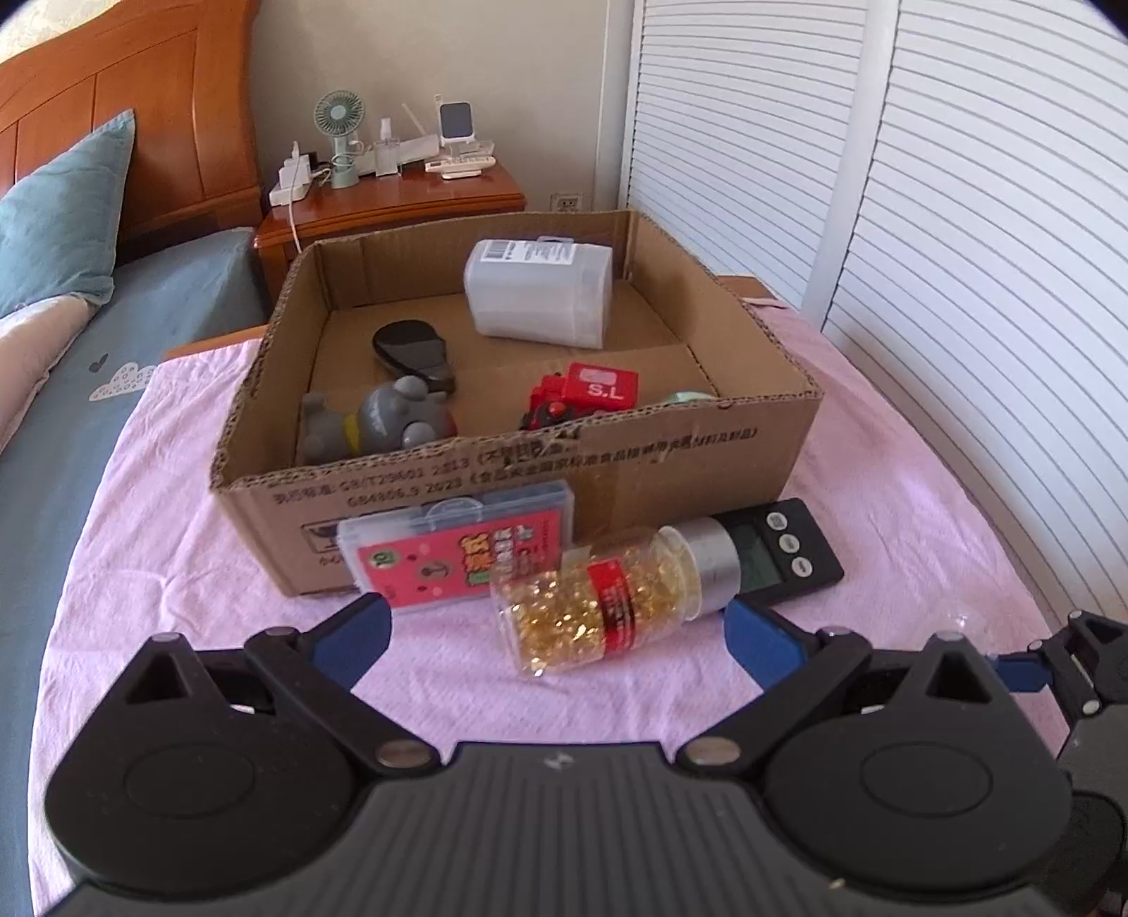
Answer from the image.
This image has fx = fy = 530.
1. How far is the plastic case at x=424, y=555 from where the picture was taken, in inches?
8 in from the camera.
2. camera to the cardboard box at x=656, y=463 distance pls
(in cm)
That's 21 cm.
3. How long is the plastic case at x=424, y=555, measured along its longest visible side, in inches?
I make the plastic case at x=424, y=555 about 3 in.
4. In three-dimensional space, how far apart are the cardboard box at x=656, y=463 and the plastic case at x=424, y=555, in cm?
Around 10 cm, point to point.
